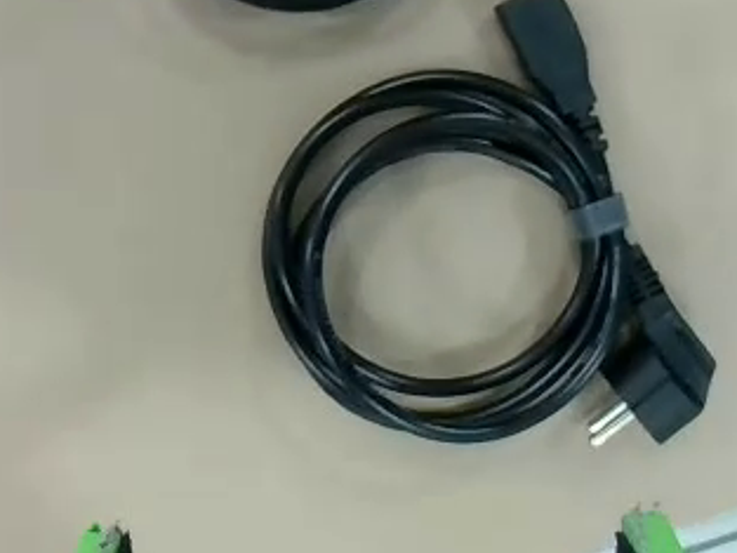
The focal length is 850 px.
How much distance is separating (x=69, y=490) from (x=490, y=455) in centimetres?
16.0

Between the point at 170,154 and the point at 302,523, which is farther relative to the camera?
the point at 302,523

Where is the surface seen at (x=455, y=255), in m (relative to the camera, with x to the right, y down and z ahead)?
(0.031, -0.008, 0.299)

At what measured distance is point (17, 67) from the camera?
0.278 metres

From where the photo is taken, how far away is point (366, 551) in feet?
1.033

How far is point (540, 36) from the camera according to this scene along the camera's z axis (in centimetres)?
27.4

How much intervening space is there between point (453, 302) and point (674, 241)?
8.7 centimetres

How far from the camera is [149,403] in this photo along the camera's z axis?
0.301 m

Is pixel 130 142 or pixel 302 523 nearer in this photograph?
pixel 130 142

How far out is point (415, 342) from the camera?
303 mm

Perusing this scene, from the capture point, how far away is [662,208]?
0.301 metres

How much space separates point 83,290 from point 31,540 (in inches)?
4.08

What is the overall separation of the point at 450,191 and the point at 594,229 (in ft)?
0.170

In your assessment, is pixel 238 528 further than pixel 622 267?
Yes

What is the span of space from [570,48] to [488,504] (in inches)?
6.68

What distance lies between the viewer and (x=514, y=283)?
0.302 meters

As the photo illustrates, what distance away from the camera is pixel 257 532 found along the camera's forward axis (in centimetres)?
31.1

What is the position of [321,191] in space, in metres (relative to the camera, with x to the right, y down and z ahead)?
(-0.016, -0.029, 0.288)

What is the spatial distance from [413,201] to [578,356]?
7.8 centimetres

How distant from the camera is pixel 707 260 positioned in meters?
0.306

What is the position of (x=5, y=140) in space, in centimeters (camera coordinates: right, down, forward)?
(-12.8, -4.9, 28.2)
